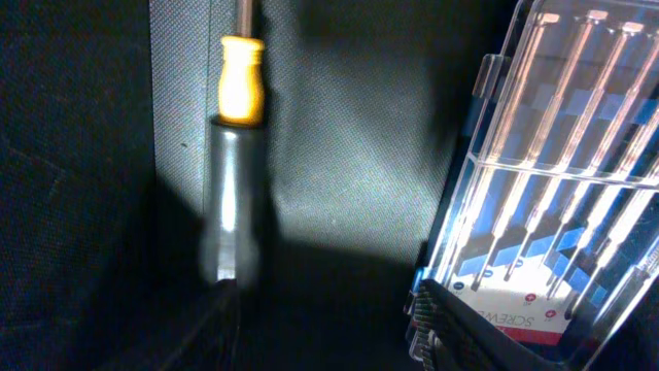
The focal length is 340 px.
To line the gripper up with the screwdriver @ <595, 15>, it should move 75 mm to the right and 75 mm up.
Along the camera's viewing axis, the screwdriver @ <595, 15> is 92 mm out.
